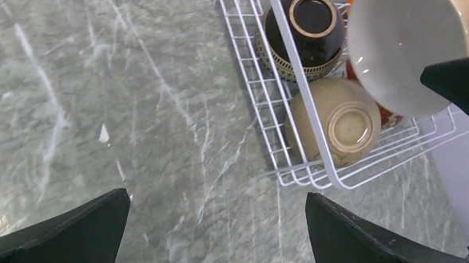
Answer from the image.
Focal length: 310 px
Prompt: need to line the fingers up with the beige bowl at (349,112), which way, left or right? Use a full sentence.
Response: Relative to the gripper, the beige bowl at (349,112) is on the right.

Prompt: With 340 millimetres more along my pointing direction, would I still be short of the beige bowl at (349,112)?
Response: No

